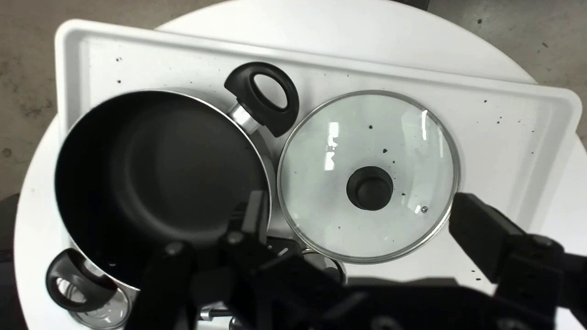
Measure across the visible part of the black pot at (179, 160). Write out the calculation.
Physical size: about 32.8 cm
Edges: (64, 224), (298, 107)
Apparent size = sqrt((298 - 64)^2 + (224 - 107)^2) = 262 px
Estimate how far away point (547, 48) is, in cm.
121.2
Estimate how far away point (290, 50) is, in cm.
43.7
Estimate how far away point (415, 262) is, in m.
0.512
